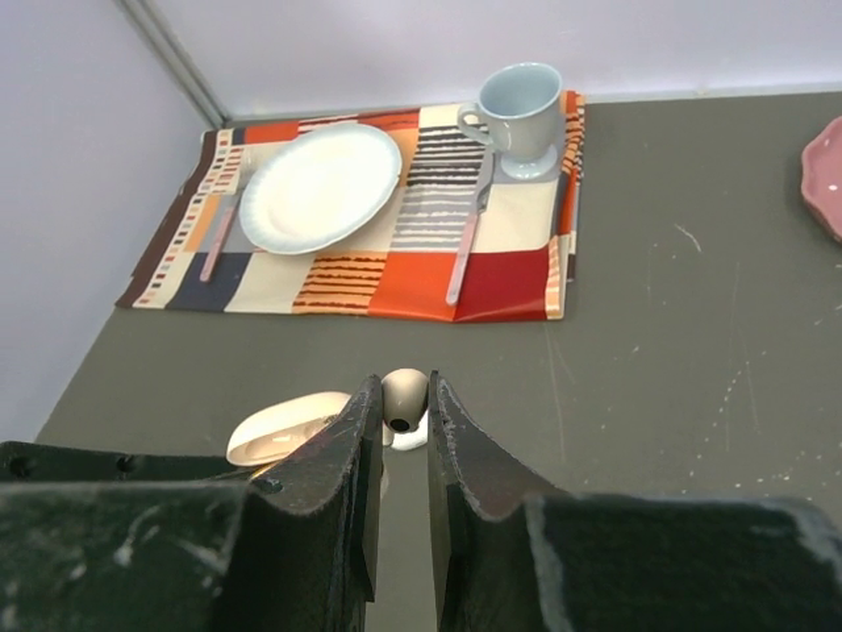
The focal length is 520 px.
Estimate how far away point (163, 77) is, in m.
0.759
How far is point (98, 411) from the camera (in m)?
0.583
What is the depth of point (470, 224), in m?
0.567
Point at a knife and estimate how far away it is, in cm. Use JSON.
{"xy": [487, 171], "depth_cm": 60.2}
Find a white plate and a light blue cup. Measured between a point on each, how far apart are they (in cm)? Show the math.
White plate: pixel (332, 177), depth ≈ 65.5 cm
Light blue cup: pixel (519, 111), depth ≈ 55.6 cm
Offset in the image plane ≈ 22.3 cm
Depth offset = 65.5 − 55.6 = 9.9 cm
Total distance = √(offset in the image plane² + depth offset²) = √(22.3² + 9.9²) = 24.4 cm
